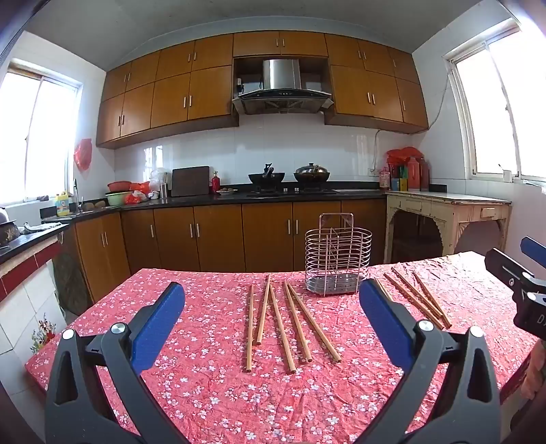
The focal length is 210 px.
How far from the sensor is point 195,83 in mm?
1531

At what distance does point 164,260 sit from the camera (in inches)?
63.18

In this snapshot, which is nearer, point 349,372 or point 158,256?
point 349,372

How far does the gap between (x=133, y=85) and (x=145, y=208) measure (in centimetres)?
138.0

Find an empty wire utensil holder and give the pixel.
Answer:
(336, 270)

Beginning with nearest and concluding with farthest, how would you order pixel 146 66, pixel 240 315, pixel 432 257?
pixel 240 315 → pixel 432 257 → pixel 146 66

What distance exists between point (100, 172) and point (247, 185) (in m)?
1.745

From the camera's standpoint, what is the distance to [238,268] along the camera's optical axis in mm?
1623

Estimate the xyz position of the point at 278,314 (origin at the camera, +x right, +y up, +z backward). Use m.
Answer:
(0.012, -0.169, -0.361)

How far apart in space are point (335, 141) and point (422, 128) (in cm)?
101.6

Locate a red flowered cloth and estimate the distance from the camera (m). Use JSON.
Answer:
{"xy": [205, 376], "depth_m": 0.213}

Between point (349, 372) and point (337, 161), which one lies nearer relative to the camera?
point (349, 372)

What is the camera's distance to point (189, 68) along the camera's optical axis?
1496 millimetres

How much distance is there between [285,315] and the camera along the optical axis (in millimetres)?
364

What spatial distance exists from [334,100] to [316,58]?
0.497 meters

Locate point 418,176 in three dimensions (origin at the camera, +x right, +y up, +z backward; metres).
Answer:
(1.441, 0.445, -1.674)

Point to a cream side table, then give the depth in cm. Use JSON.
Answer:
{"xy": [447, 208], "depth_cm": 79.0}

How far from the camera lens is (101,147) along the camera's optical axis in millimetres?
1696

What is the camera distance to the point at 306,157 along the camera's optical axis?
202.8 centimetres

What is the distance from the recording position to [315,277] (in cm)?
49.0
